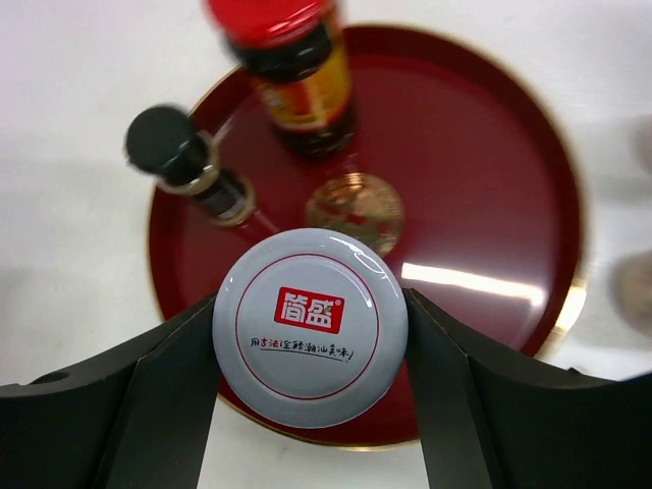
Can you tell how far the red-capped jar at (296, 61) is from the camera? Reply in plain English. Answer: The depth of the red-capped jar at (296, 61) is 7.9 inches.
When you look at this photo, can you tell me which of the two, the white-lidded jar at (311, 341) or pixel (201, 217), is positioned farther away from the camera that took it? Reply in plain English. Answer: Of the two, the white-lidded jar at (311, 341) and pixel (201, 217), the farther is pixel (201, 217).
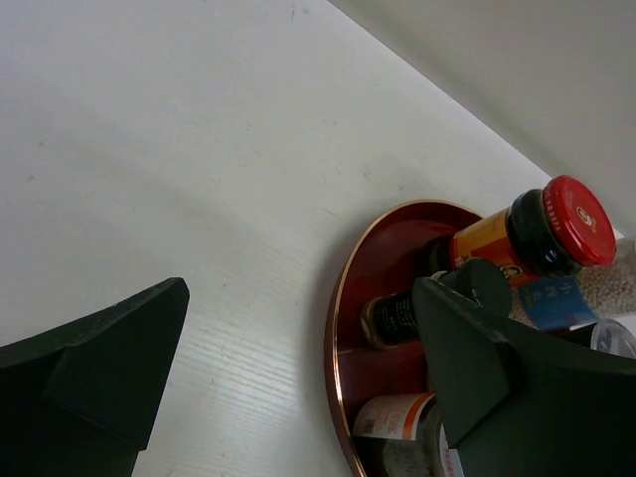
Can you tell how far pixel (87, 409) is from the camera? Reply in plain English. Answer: The depth of pixel (87, 409) is 3.3 inches.
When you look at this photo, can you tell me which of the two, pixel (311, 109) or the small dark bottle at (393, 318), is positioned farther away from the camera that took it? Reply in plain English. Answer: Of the two, pixel (311, 109) and the small dark bottle at (393, 318), the farther is pixel (311, 109).
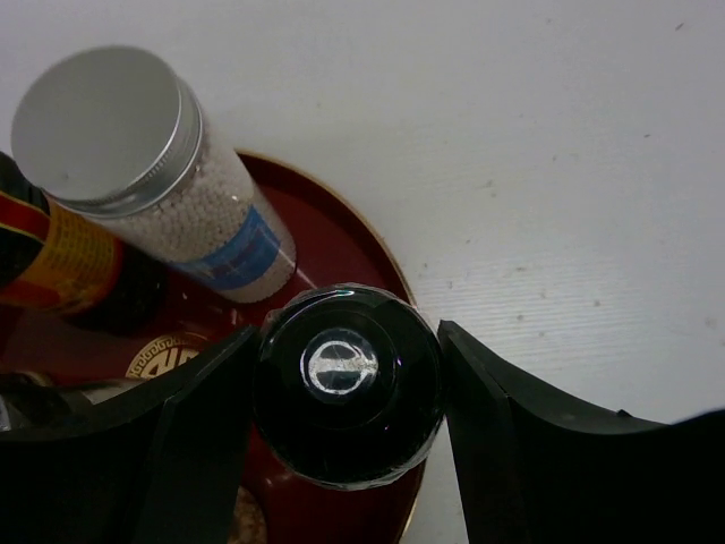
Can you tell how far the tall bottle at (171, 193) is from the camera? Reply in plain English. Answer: The depth of the tall bottle at (171, 193) is 5.7 inches.
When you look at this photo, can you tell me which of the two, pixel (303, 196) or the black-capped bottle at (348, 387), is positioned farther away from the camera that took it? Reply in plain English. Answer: Of the two, pixel (303, 196) and the black-capped bottle at (348, 387), the farther is pixel (303, 196).
